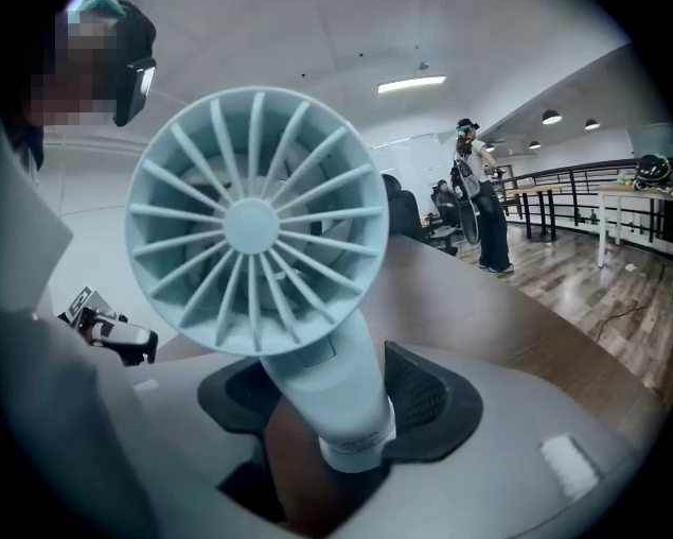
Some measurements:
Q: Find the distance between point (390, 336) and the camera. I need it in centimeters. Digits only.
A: 18.3
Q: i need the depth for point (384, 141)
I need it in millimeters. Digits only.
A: 2868
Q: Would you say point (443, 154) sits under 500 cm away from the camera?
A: Yes
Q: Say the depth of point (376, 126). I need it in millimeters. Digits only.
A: 2783
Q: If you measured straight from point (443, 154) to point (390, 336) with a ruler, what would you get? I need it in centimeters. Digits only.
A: 432.5
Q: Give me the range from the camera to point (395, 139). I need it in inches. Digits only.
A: 110.5
